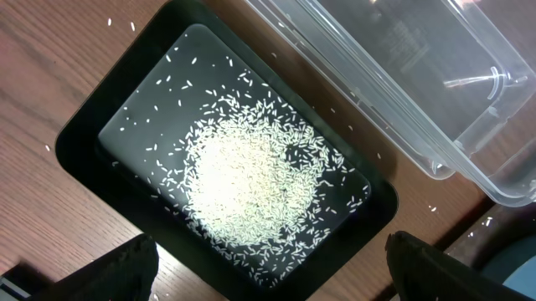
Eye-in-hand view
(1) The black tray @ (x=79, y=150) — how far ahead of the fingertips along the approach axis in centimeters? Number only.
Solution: 15.8
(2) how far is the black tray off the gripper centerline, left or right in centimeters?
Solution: left by 18.0
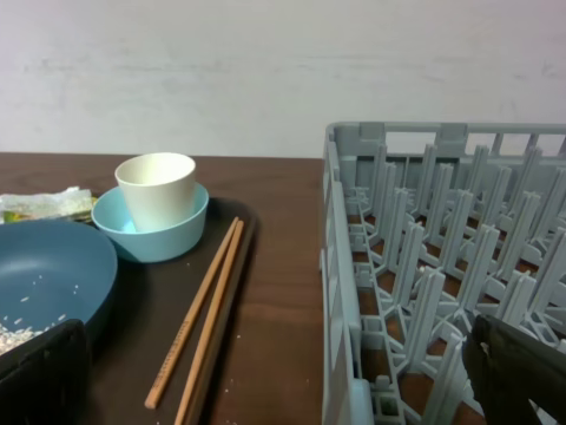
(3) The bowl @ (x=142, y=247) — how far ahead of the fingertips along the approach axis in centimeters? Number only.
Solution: 24.6
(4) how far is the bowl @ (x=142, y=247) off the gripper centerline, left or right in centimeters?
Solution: left by 12.6
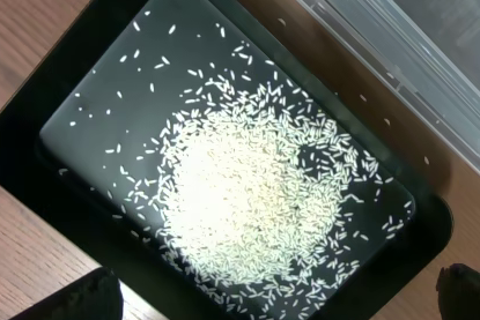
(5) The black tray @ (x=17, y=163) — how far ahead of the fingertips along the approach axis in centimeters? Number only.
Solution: 15.4
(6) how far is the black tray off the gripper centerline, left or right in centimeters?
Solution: left by 17.6
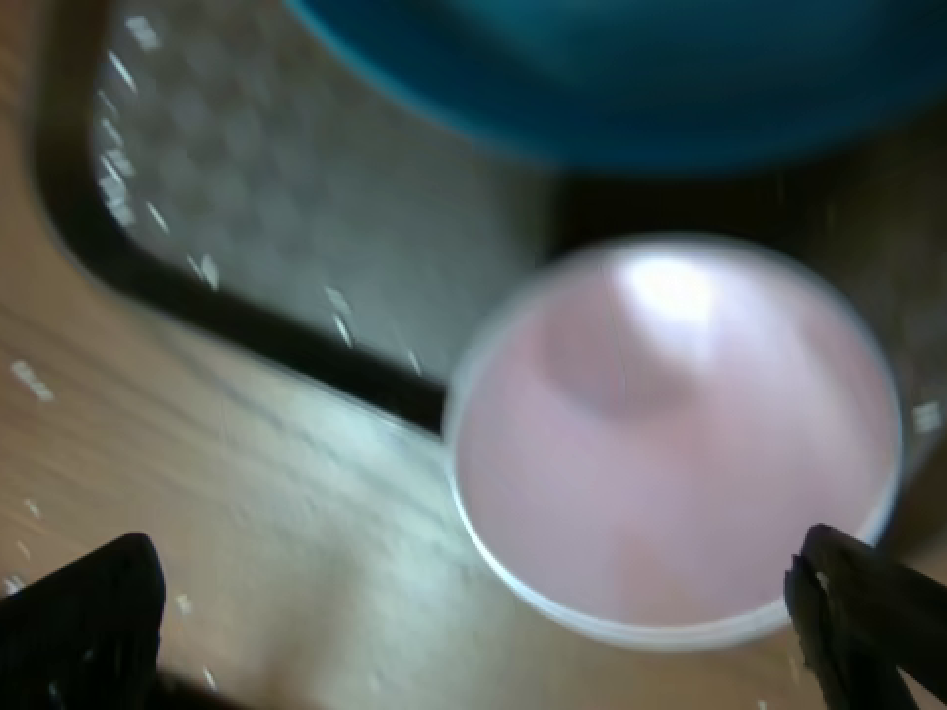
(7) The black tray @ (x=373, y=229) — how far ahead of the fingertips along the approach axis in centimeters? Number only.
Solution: 12.0
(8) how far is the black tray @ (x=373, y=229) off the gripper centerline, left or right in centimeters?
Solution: left by 2.9
